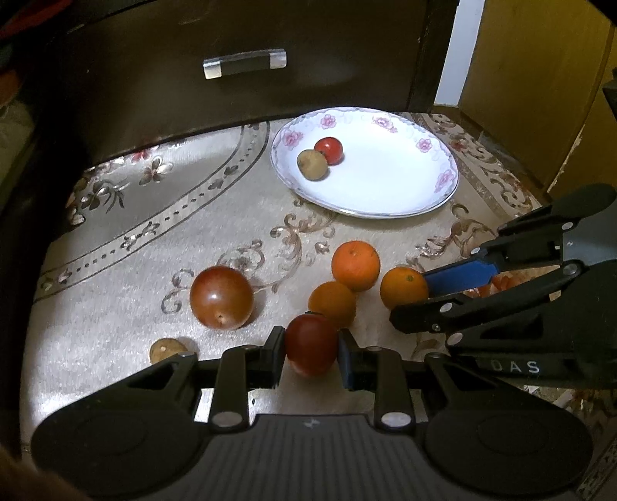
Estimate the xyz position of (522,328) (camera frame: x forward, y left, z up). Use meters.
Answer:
(0.078, -0.074, -0.022)

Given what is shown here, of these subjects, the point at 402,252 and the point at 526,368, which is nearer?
the point at 526,368

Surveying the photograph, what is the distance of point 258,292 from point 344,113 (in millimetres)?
232

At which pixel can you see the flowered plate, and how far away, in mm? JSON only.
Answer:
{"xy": [405, 192], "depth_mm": 257}

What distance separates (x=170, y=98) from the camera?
0.857 feet

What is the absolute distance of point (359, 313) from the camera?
197 millimetres

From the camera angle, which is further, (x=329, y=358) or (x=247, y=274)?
(x=247, y=274)

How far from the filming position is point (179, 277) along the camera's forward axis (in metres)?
0.209

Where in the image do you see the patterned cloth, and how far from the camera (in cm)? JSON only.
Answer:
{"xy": [115, 339], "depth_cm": 17.4}

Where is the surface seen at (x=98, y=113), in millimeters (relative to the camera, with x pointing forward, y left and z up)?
(235, 252, 182)

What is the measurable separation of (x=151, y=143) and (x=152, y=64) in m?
0.107

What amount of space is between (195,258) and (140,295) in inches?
2.17

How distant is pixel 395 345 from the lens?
18.4 centimetres

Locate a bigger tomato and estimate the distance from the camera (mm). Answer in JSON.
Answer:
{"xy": [221, 296], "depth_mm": 165}

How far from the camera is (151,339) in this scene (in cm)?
17.8

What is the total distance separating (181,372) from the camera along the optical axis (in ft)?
0.259

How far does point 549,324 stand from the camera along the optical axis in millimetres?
67

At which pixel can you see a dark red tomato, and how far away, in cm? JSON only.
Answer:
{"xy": [310, 343], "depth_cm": 13.5}

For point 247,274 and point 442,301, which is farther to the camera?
point 247,274

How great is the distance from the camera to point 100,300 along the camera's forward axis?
19.2 centimetres

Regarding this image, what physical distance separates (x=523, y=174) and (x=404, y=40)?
59.9 centimetres
